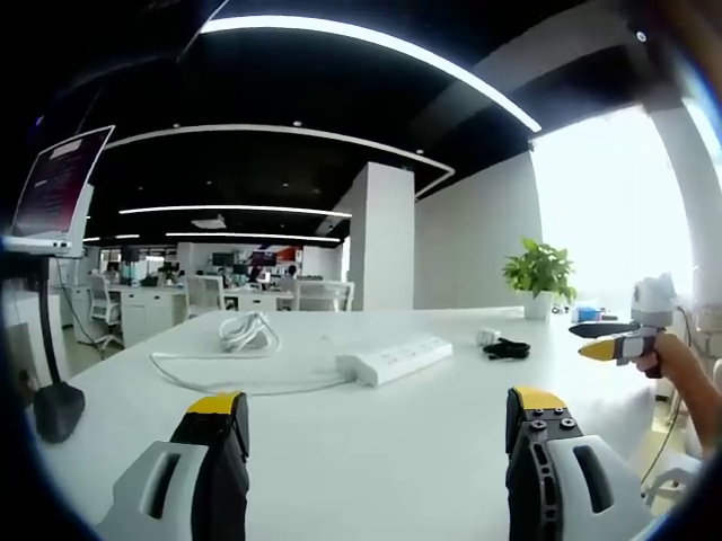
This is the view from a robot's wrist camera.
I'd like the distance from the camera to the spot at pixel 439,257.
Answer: 3.4 m
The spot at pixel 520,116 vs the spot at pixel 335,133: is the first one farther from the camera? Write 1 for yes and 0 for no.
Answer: 0
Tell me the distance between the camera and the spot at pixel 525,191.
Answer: 2.1 m
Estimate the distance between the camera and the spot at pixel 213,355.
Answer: 0.3 m
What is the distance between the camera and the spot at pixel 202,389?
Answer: 0.2 m
